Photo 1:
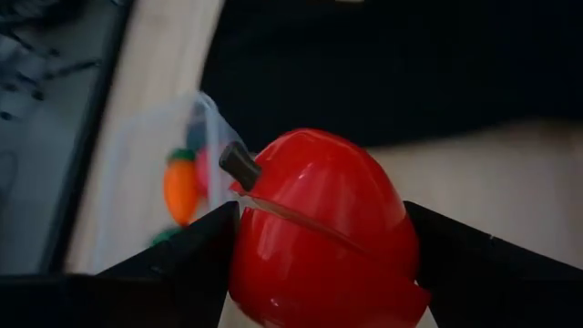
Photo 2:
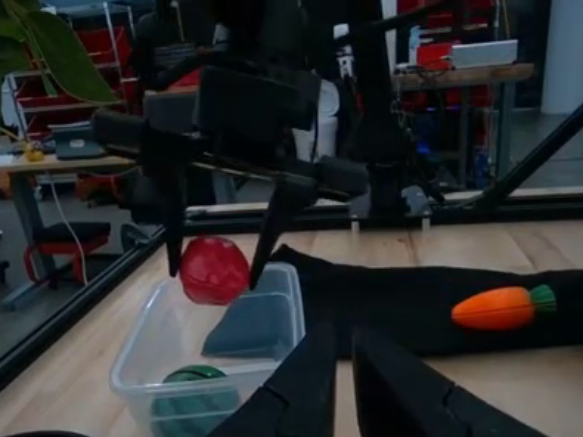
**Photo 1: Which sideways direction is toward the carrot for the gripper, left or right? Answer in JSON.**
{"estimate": "left"}

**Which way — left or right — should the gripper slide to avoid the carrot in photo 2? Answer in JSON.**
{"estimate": "left"}

